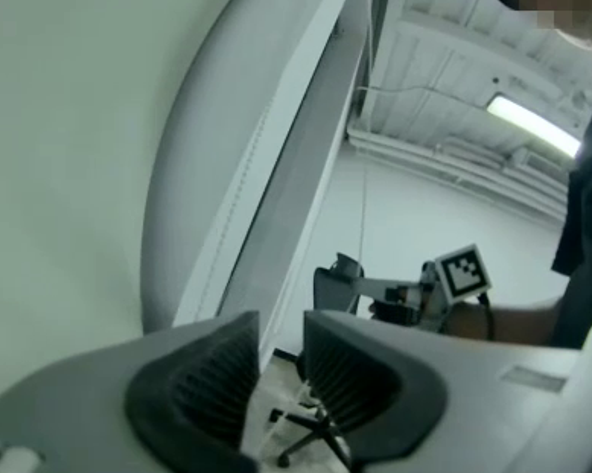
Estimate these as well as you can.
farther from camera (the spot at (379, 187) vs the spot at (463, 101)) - The spot at (379, 187).
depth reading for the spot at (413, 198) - 8.0 feet.
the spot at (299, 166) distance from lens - 3.4 feet.
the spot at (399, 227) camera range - 7.9 feet.
